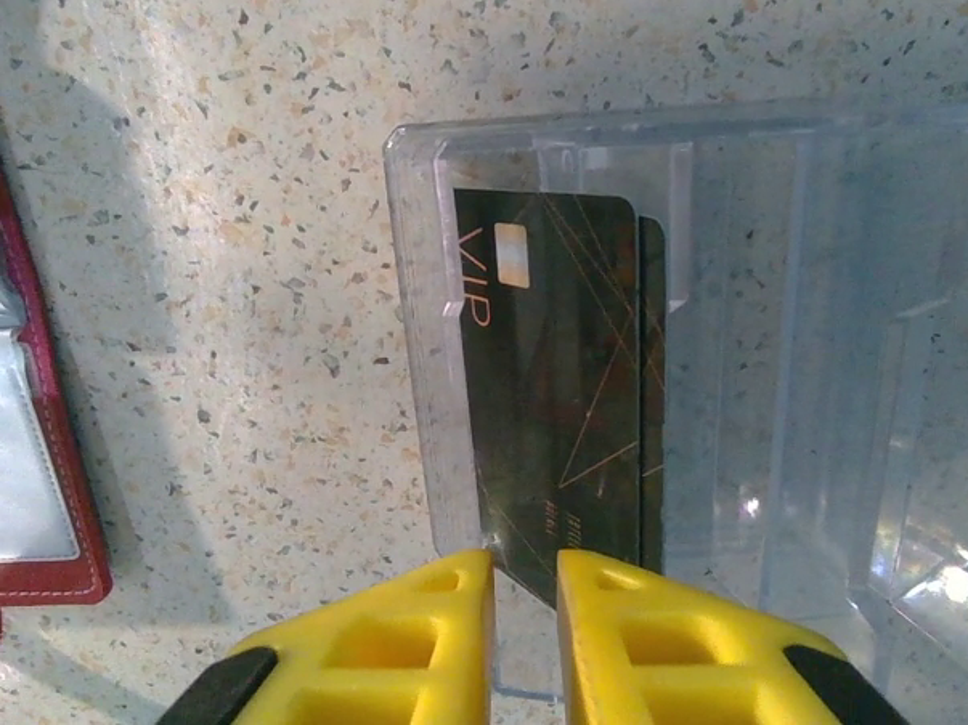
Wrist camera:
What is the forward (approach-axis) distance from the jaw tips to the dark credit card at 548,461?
2.2 cm
